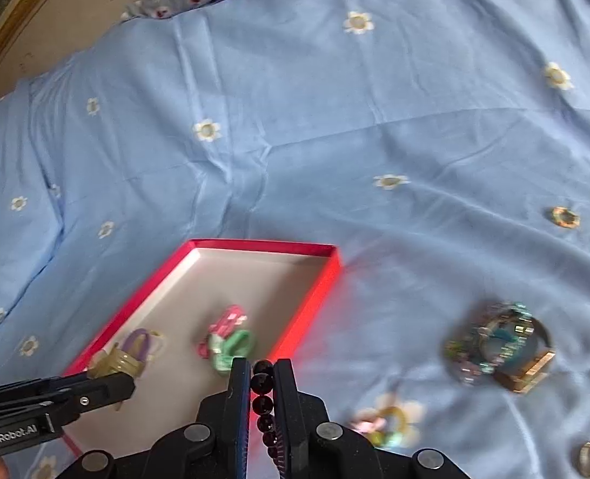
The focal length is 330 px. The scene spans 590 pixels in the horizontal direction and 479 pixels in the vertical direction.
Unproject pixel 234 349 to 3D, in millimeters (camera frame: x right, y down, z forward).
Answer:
(-51, 93, 270)

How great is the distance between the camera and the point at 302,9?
1.567ft

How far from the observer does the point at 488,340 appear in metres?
0.197

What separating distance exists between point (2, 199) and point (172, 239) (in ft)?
2.049

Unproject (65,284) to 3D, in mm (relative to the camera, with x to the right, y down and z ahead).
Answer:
(-459, 79, 548)

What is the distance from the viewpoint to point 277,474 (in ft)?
0.566

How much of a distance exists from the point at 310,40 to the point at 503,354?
0.524 metres

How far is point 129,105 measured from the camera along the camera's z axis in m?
0.584

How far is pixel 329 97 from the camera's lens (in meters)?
0.502

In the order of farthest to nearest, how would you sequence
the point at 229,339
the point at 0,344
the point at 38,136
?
the point at 38,136
the point at 0,344
the point at 229,339

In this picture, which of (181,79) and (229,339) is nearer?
(229,339)

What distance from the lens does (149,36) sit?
54.0cm

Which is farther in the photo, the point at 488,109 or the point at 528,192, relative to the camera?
the point at 488,109

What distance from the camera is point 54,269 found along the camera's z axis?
633 mm

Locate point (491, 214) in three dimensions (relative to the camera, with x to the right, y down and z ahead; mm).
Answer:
(199, -31, 293)

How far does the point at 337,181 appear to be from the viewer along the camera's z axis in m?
0.458

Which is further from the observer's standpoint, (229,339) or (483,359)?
(229,339)

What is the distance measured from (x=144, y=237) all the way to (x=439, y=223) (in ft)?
1.621

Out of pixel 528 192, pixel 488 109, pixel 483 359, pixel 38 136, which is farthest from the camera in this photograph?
pixel 38 136

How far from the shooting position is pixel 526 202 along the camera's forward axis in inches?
12.02

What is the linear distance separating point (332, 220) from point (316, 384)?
199 millimetres

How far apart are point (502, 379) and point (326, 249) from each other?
0.203 m

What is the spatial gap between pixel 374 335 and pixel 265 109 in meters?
0.428
